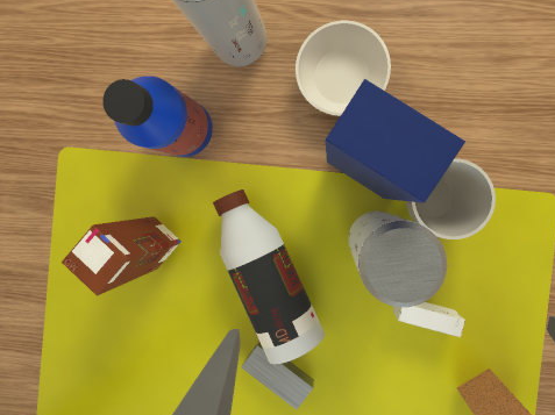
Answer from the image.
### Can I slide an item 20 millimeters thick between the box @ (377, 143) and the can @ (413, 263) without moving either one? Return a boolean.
False

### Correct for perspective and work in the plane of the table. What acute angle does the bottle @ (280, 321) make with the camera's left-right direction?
65°.

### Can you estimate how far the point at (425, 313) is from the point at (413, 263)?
125 millimeters.

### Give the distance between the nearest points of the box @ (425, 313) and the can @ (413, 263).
29 millimeters.

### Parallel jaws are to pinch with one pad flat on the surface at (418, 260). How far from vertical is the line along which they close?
0°.

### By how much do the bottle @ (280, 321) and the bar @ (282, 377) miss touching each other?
4 millimeters.

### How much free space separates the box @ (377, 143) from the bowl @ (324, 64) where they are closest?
6 millimeters.

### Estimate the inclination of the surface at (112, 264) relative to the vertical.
89°.

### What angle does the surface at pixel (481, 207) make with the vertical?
3°.

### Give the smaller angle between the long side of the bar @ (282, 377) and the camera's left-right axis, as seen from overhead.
36°.

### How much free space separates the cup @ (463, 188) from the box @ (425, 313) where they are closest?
67 millimeters.

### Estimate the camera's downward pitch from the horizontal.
82°.

